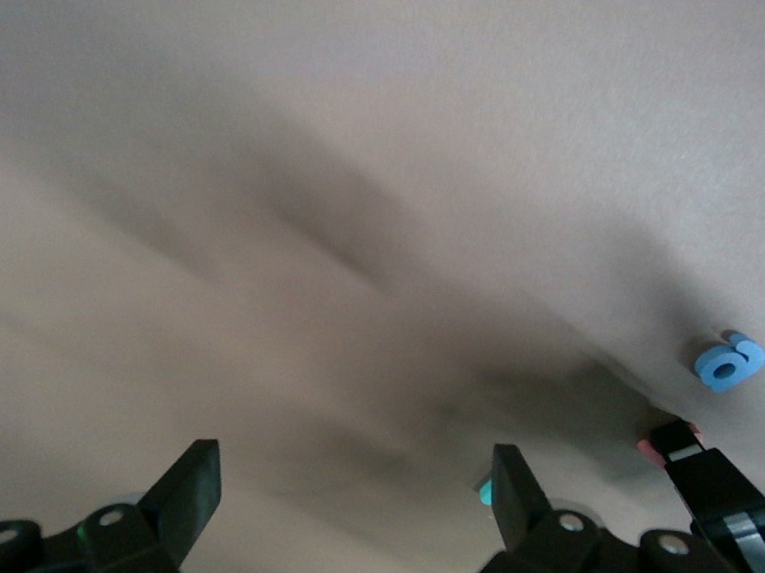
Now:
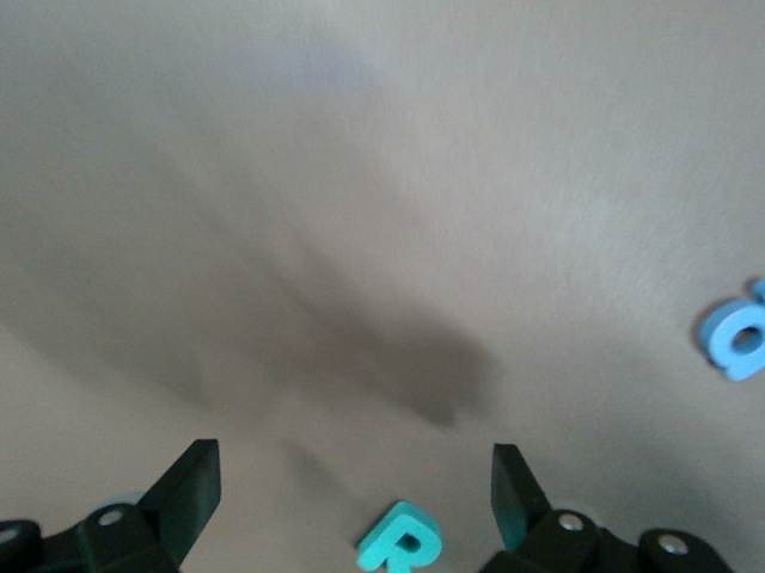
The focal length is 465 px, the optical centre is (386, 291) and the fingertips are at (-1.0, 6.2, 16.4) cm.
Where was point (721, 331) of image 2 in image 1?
[709, 366]
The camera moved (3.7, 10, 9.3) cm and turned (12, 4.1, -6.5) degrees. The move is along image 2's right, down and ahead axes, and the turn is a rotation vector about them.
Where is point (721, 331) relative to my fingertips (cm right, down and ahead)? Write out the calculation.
In image 1: (709, 366)
Lens distortion: small
With the camera's turn undone = (709, 366) rotated by (-12, -4.1, 6.5) degrees = (665, 501)
Shift in y = 501 - 331 = 170 px
Pixels from centre = 501 - 291 = 210 px
Depth = (focal length * move down - pixels from centre * move ahead) / shift = (465 * 10 - 210 * 9.3) / 170 = (4650 - 1953) / 170 = 2697 / 170 = 15.9 cm
Right of the camera = (x - centre x) * depth / focal length = (721 - 386) * 15.9 / 465 = 11.5 cm
Down from the camera = (y - centre y) * depth / focal length = (331 - 291) * 15.9 / 465 = 1.4 cm
Offset = (right, down, depth) - fingertips = (11.5, 1.4, 15.9) - (-1.0, 6.2, 16.4) = (12.5, -4.8, -0.5) cm
Between the fingers? no
